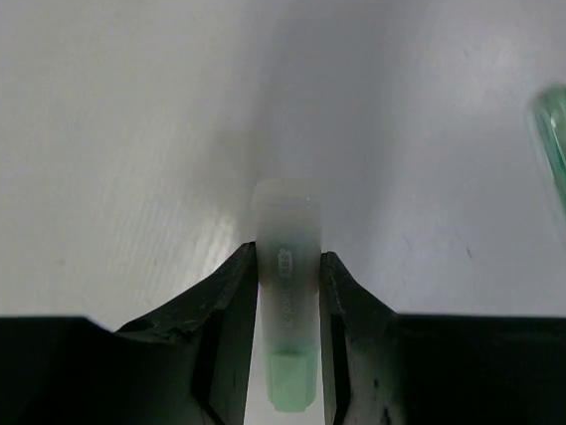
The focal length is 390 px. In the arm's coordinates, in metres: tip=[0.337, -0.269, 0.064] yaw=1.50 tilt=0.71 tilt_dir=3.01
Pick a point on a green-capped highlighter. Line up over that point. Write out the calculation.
Green-capped highlighter: at (285, 204)
Spot straight below the gripper: (288, 257)
Error right in the image ≈ 0.000 m
Error up in the image ≈ 0.021 m
Image right, in the arm's axes = (cos(yaw), sin(yaw)) = (cos(1.50), sin(1.50)) = (0.071, 0.997)
Image up, in the arm's axes = (-sin(yaw), cos(yaw)) = (-0.997, 0.071)
Move = error right * image right + error up * image up = 0.000 * (0.071, 0.997) + 0.021 * (-0.997, 0.071) = (-0.021, 0.001) m
Goal = tip + move = (0.337, -0.269) + (-0.021, 0.001) = (0.316, -0.268) m
Distance to move = sqrt((-0.021)^2 + 0.001^2) = 0.021 m
Lined up to begin with (within 0.02 m)? 0.021 >= 0.02, so no
